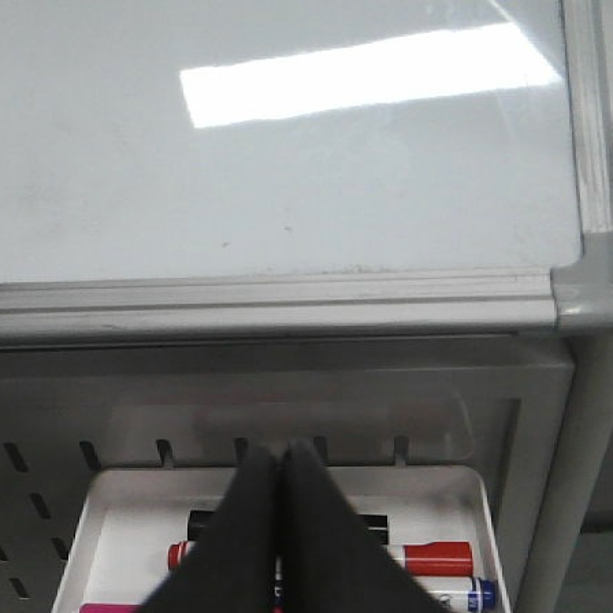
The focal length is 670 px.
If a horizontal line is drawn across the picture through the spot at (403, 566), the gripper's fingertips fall above it.
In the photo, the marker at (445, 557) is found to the right of the gripper.
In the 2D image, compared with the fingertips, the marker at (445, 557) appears lower.
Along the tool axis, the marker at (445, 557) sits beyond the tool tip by 16.2 centimetres.
